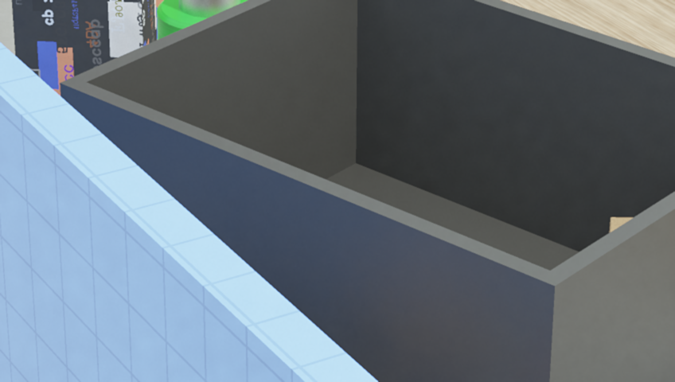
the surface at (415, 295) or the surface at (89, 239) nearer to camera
The surface at (89, 239)
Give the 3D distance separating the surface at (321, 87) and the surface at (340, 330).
Approx. 0.34 metres
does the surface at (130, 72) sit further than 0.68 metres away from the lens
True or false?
True
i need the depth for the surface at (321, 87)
Approx. 1.73 metres
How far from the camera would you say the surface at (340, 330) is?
Approx. 1.43 metres
